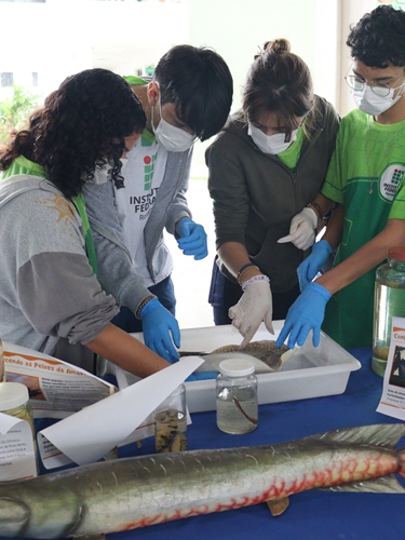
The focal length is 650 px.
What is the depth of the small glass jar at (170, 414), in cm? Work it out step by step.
Edge pixels: (179, 385), (181, 451)
Actual size ≈ 11.4 cm
Size in pixels = √((181 − 179)² + (451 − 385)²) = 66 px
Depth = focal length × actual size / size in pixels = 650 × 11.4 / 66 = 112.3 cm
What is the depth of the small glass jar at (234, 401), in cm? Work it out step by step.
Edge pixels: (237, 357), (237, 435)
Actual size ≈ 14.5 cm
Size in pixels = 435 − 357 = 78 px
Depth = focal length × actual size / size in pixels = 650 × 14.5 / 78 = 120.8 cm
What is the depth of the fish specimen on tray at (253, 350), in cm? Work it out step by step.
Edge pixels: (180, 353), (293, 353)
Actual size ≈ 26.1 cm
Size in pixels = 293 − 180 = 113 px
Depth = focal length × actual size / size in pixels = 650 × 26.1 / 113 = 150.1 cm
